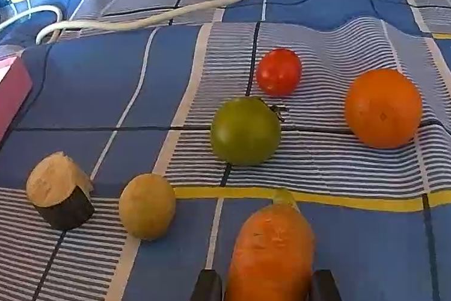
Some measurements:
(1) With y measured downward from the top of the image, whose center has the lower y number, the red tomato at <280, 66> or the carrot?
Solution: The red tomato.
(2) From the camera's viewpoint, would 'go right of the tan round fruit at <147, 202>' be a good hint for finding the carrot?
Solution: Yes.
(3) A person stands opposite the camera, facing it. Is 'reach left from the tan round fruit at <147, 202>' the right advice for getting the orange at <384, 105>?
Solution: Yes.
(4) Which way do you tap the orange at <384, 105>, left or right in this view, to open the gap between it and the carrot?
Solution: Right.
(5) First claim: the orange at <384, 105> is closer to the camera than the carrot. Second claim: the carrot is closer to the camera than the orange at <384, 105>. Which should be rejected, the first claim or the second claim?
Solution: The first claim.
